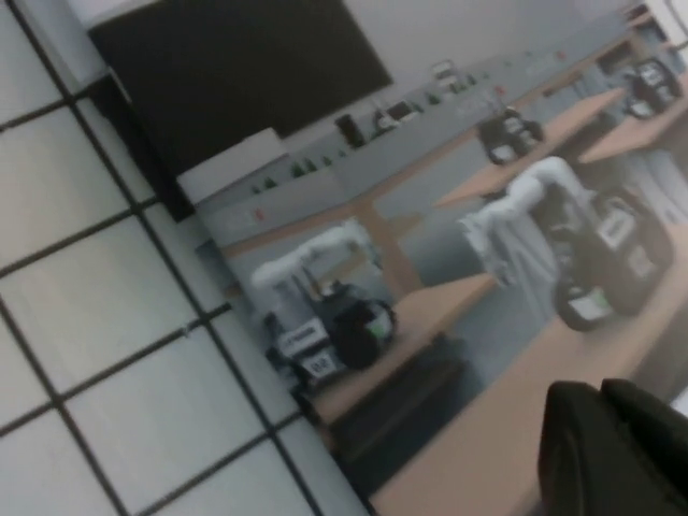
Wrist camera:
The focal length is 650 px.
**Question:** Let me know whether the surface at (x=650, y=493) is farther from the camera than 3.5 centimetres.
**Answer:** Yes.

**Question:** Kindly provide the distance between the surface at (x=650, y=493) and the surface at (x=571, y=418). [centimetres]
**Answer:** 2.2

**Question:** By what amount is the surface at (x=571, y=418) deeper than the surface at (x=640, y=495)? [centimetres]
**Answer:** 2.2

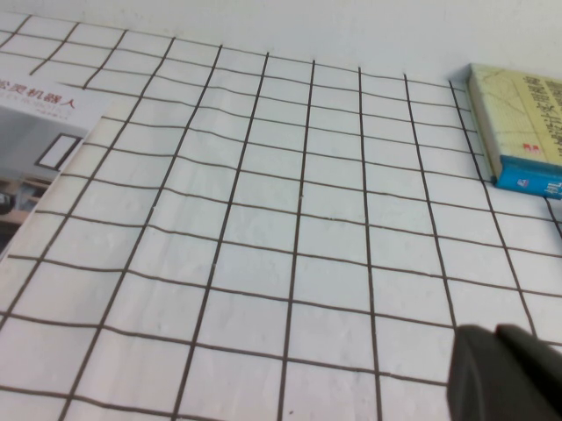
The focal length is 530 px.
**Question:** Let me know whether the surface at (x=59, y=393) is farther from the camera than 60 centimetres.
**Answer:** No.

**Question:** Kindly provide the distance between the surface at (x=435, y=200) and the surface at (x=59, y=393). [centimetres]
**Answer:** 28.3

